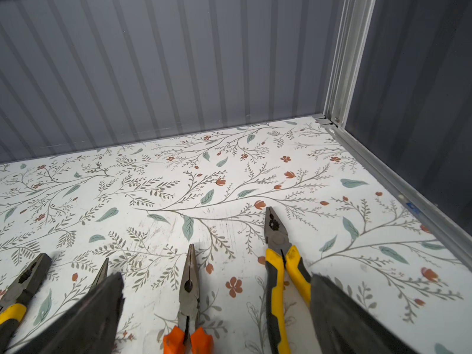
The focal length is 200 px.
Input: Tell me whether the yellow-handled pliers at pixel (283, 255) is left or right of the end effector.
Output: Right
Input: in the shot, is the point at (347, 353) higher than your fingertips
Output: No
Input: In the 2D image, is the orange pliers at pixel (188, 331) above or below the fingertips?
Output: Below
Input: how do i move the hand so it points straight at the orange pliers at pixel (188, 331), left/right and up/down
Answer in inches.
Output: Left 1.0 in, down 3.7 in
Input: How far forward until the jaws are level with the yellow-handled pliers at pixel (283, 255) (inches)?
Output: 3.2 in
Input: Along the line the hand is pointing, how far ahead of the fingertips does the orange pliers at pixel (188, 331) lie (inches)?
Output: 1.2 in
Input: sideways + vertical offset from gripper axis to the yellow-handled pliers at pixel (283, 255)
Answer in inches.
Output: Right 2.5 in, down 2.7 in
